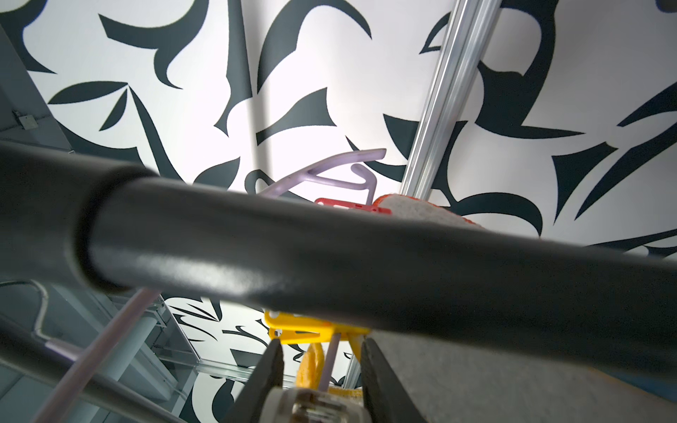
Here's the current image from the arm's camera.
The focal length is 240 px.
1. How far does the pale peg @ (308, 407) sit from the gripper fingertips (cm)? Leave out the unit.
2.9
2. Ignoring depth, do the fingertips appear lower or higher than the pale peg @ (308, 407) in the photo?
higher
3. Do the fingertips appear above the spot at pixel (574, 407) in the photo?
yes
